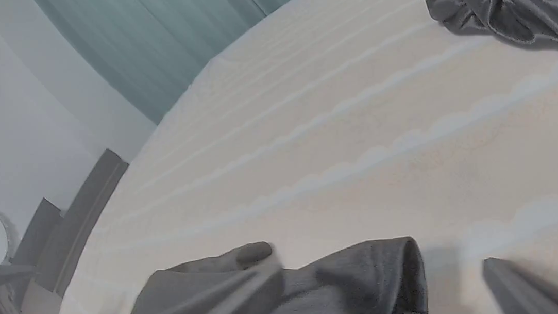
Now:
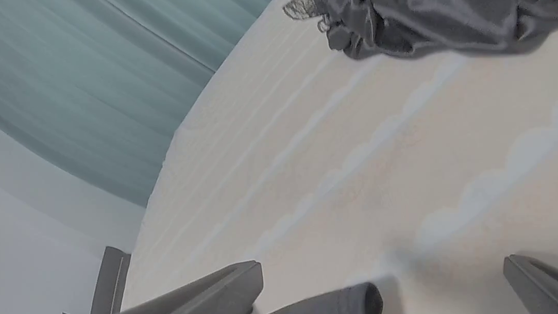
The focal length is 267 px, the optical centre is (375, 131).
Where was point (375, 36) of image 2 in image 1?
[491, 15]
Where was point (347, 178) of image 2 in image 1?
[433, 141]
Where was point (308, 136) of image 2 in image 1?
[386, 92]
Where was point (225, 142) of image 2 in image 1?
[273, 78]
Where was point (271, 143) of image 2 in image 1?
[334, 89]
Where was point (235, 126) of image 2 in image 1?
[287, 66]
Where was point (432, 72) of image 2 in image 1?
[547, 66]
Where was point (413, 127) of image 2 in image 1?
[523, 111]
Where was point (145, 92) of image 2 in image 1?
[191, 13]
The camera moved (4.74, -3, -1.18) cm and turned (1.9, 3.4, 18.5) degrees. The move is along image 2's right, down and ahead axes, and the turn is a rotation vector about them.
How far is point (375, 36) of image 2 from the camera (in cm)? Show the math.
Same point in image 1: (491, 15)
Lens distortion: too large to triangulate
Estimated depth ~ 20.8 cm
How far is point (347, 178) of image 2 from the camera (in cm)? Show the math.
Same point in image 1: (433, 141)
Lens distortion: small
Without the rotation = (433, 141) rotated by (-1.9, -3.4, -18.5) degrees = (418, 133)
Shift in x = 418 - 347 = 71 px
Pixels from centre = 418 - 375 = 43 px
Depth = (focal length * move right - pixels from centre * move ahead) / shift = (267 * 4.74 - 43 * (-1.18)) / 71 = (1265.58 - (-50.74)) / 71 = 1316.32 / 71 = 18.5 cm
